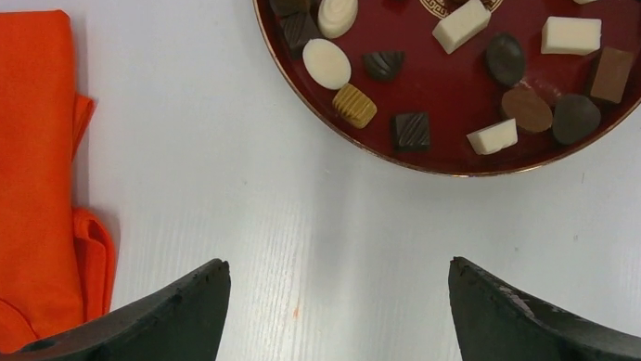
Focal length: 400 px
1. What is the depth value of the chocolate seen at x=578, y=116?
About 26.9 cm.
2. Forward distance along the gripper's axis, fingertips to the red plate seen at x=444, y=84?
Roughly 17.6 cm ahead of the tips.
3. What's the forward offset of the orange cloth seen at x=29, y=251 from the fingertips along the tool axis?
About 7.9 cm.
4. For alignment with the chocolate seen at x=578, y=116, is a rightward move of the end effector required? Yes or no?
Yes.
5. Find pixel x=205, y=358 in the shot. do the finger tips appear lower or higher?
The finger tips are higher in the shot.
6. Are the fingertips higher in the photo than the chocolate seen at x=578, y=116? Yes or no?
No.
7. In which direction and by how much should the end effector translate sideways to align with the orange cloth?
Around 22.0 cm left.
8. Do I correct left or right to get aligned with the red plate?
It's right for the red plate.
